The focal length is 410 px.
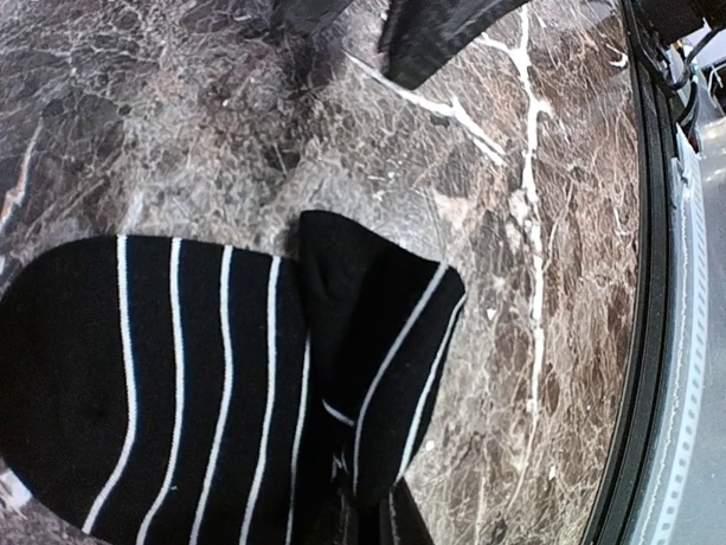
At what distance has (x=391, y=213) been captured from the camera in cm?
11.9

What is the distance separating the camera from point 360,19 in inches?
5.07

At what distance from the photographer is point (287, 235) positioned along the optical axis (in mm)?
103

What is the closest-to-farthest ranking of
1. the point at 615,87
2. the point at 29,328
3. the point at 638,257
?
the point at 29,328, the point at 638,257, the point at 615,87

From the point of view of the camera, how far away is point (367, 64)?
0.13 m

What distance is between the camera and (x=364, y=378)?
3.44 inches

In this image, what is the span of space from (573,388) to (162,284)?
0.495 feet

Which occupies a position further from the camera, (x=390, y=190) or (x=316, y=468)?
(x=390, y=190)

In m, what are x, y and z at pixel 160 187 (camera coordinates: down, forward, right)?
(-0.021, 0.090, -0.050)

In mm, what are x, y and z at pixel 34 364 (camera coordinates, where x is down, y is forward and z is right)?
(19, 66, -70)

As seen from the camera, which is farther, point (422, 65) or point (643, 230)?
point (643, 230)

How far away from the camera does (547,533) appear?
5.05 inches

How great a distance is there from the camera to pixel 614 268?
174 mm

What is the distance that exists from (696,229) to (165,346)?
355 millimetres

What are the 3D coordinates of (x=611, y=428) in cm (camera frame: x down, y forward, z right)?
(7.2, 15.6, 11.6)

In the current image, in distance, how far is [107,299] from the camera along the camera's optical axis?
0.08 metres

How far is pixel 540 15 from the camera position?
0.20 meters

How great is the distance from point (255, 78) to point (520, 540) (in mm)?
181

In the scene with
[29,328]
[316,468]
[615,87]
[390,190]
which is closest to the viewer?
[29,328]

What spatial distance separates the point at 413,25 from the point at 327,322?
0.223 feet

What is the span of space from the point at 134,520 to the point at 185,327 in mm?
47

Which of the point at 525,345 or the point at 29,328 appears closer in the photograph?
the point at 29,328

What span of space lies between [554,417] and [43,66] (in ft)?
0.67
